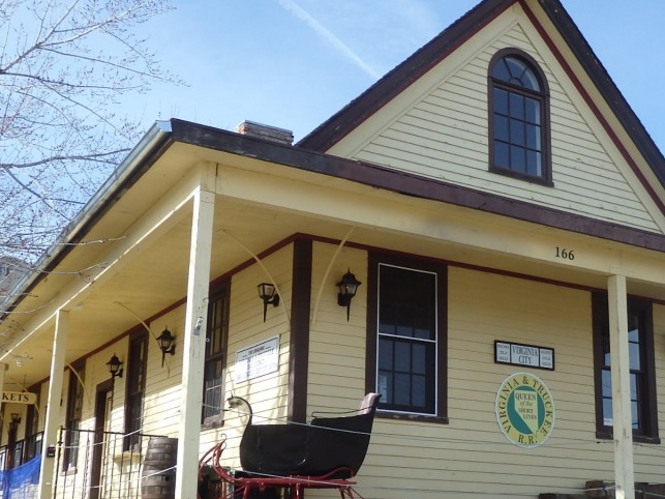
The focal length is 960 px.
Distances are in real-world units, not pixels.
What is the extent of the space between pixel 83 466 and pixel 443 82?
8.97 metres

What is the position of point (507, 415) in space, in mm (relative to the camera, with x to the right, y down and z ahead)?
(1984, 1883, 10794)

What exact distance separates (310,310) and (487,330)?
2.32m

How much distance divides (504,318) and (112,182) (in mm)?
4866

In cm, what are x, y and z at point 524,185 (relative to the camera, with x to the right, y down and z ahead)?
(235, -78, 1177)

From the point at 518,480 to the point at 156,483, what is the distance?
4029mm

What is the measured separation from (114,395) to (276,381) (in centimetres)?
595

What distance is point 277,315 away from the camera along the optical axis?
397 inches

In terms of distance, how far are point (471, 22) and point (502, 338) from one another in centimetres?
387

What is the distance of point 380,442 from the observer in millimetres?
9780

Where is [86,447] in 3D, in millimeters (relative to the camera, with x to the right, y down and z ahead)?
(-4037, 3250, 15781)

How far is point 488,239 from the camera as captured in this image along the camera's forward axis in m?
9.33

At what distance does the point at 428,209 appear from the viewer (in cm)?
895

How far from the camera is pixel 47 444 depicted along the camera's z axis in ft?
36.3

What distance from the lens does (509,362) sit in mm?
10965

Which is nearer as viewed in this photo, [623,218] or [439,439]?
[439,439]

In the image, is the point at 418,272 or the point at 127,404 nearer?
the point at 418,272

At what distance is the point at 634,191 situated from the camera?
12.7m

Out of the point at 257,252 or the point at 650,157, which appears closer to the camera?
the point at 257,252

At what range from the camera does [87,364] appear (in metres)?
17.0

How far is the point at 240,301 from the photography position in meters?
11.0
